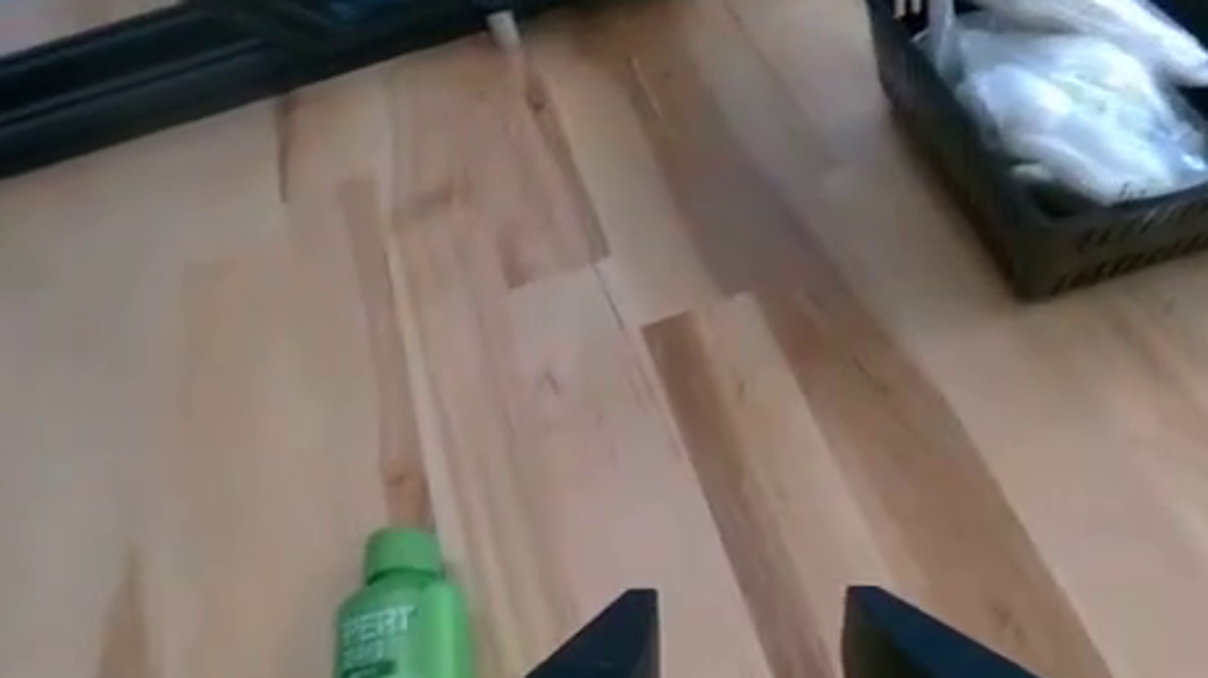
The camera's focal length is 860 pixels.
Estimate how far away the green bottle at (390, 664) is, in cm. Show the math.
Physical span ≈ 3.6 cm
Opposite edges: (338, 663), (472, 668)
Span in the image = √((472 − 338)² + (668 − 663)²) = 134 px
Depth = focal length × physical span ÷ span in the image = 860 × 3.6 ÷ 134 = 23.1 cm
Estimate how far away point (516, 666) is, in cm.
25.5
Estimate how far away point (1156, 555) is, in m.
0.248
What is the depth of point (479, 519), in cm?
28.4
